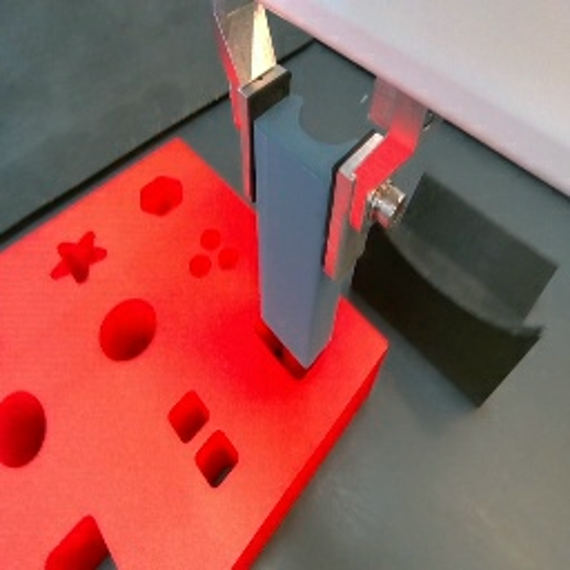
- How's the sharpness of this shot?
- A bit soft, low resolution.
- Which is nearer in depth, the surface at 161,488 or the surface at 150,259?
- The surface at 161,488.
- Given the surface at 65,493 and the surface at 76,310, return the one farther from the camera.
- The surface at 76,310.
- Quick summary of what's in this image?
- A gripper holds a blue-grey block upright at a slot in a red board with variously shaped holes, with a dark curved-sided part lying on the grey surface nearby.
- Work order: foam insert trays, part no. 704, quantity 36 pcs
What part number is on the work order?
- 704
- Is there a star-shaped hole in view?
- Yes, there is.
